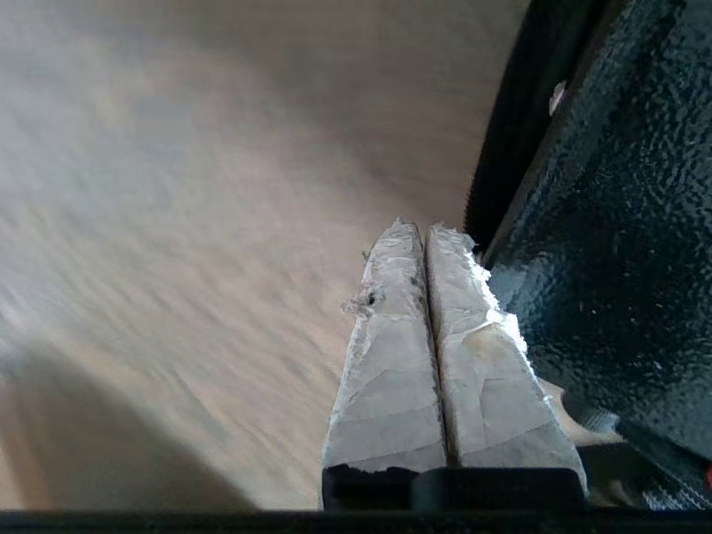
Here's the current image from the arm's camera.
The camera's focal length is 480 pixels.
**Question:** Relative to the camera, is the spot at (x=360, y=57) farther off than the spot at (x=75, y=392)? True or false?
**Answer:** False.

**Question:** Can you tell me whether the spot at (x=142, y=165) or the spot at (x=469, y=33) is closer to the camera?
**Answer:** The spot at (x=469, y=33).

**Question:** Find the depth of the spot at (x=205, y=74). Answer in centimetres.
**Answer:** About 27.4 cm.

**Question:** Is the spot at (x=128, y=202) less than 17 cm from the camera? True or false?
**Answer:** False.

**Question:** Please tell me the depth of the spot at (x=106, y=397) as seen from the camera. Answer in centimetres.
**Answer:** About 44.5 cm.

